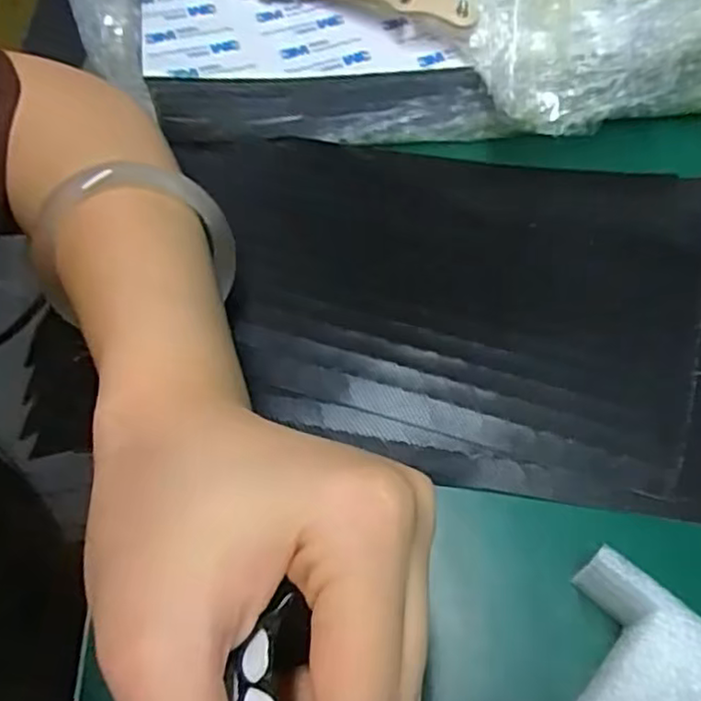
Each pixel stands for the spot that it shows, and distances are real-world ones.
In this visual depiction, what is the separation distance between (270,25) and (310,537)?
0.934 feet

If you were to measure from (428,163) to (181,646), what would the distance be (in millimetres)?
270

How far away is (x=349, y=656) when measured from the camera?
0.361 ft

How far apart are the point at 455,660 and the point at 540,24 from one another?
0.28 metres

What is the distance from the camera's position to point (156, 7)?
33.8cm

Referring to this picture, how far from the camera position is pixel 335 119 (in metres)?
0.33

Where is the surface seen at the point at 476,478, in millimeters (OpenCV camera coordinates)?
(48, 49, 241)

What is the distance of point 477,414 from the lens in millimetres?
245

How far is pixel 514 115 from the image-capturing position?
302mm

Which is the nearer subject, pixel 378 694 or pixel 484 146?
pixel 378 694

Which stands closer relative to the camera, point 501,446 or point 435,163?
point 501,446

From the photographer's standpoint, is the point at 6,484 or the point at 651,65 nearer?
the point at 651,65

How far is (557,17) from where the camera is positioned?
313 mm

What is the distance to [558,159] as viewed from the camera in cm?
33.3

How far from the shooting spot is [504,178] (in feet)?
1.07

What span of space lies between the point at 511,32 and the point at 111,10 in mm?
199

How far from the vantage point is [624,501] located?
0.756 ft

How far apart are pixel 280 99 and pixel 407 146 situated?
64 millimetres

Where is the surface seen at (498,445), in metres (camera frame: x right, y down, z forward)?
(0.056, 0.036, 0.241)

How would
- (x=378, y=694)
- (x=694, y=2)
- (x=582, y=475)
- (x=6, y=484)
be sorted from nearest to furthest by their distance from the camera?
(x=378, y=694)
(x=582, y=475)
(x=694, y=2)
(x=6, y=484)

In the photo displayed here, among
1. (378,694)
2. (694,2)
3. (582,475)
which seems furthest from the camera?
(694,2)

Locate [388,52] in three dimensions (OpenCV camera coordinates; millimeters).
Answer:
(20, -135, 321)

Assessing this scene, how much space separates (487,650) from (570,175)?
0.23 meters
